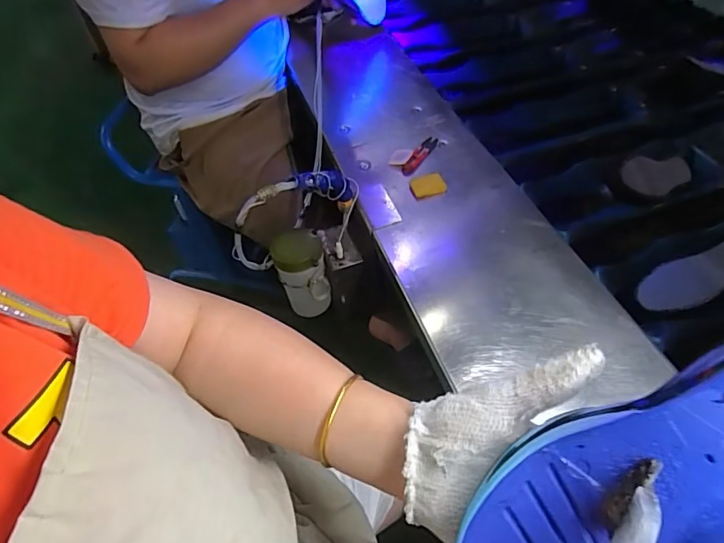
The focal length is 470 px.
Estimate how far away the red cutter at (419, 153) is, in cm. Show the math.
Edge pixels: (435, 136), (402, 174)
Physical size across the line of sight ~ 8.1 cm
Apparent size = sqrt((435 - 402)**2 + (174 - 136)**2) = 50 px
Depth = focal length * physical size / apparent size = 470 * 8.1 / 50 = 76.1 cm
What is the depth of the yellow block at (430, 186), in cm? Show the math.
Edge pixels: (410, 191), (445, 181)
Physical size across the line of sight ~ 5.5 cm
Apparent size = sqrt((445 - 410)**2 + (191 - 181)**2) = 36 px
Depth = focal length * physical size / apparent size = 470 * 5.5 / 36 = 71.8 cm
